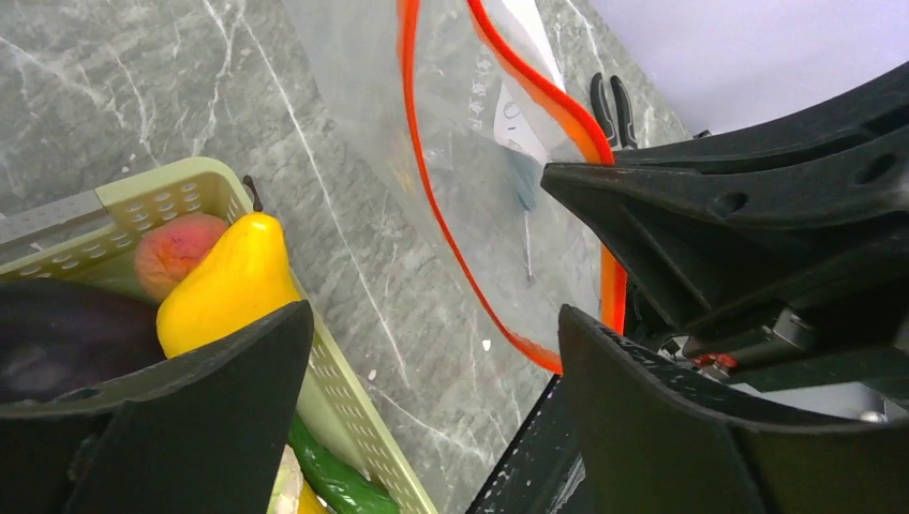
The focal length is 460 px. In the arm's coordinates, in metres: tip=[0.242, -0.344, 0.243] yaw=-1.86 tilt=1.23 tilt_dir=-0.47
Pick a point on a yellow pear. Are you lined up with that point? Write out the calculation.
Yellow pear: pixel (238, 288)
Going straight down, the gripper lands at: (333, 352)
Error right in the image ≈ -0.056 m
Error up in the image ≈ 0.025 m
Image right, in the arm's axes = (cos(yaw), sin(yaw)) = (cos(-1.86), sin(-1.86)) = (-0.285, -0.958)
Image up, in the arm's axes = (-sin(yaw), cos(yaw)) = (0.958, -0.285)
Move = error right × image right + error up × image up = -0.056 × (-0.285, -0.958) + 0.025 × (0.958, -0.285) = (0.040, 0.047) m
Goal = tip + move = (0.242, -0.344) + (0.040, 0.047) = (0.282, -0.297) m
Distance to move = √(0.040² + 0.047²) = 0.062 m
Lined up (within 0.02 m)? 0.062 ≥ 0.02, so no
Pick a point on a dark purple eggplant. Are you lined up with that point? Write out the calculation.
Dark purple eggplant: pixel (77, 329)
Going straight down, the gripper lands at: (333, 352)
Error right in the image ≈ -0.127 m
Error up in the image ≈ 0.006 m
Image right, in the arm's axes = (cos(yaw), sin(yaw)) = (cos(-1.86), sin(-1.86)) = (-0.285, -0.958)
Image up, in the arm's axes = (-sin(yaw), cos(yaw)) = (0.958, -0.285)
Move = error right × image right + error up × image up = -0.127 × (-0.285, -0.958) + 0.006 × (0.958, -0.285) = (0.042, 0.120) m
Goal = tip + move = (0.242, -0.344) + (0.042, 0.120) = (0.284, -0.224) m
Distance to move = √(0.042² + 0.120²) = 0.127 m
Lined up (within 0.02 m)? 0.127 ≥ 0.02, so no
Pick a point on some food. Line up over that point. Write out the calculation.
Food: pixel (175, 246)
Going straight down, the gripper lands at: (333, 352)
Error right in the image ≈ -0.091 m
Error up in the image ≈ 0.054 m
Image right, in the arm's axes = (cos(yaw), sin(yaw)) = (cos(-1.86), sin(-1.86)) = (-0.285, -0.958)
Image up, in the arm's axes = (-sin(yaw), cos(yaw)) = (0.958, -0.285)
Move = error right × image right + error up × image up = -0.091 × (-0.285, -0.958) + 0.054 × (0.958, -0.285) = (0.078, 0.072) m
Goal = tip + move = (0.242, -0.344) + (0.078, 0.072) = (0.320, -0.272) m
Distance to move = √(0.078² + 0.072²) = 0.106 m
Lined up already (within 0.02 m)? 0.106 ≥ 0.02, so no
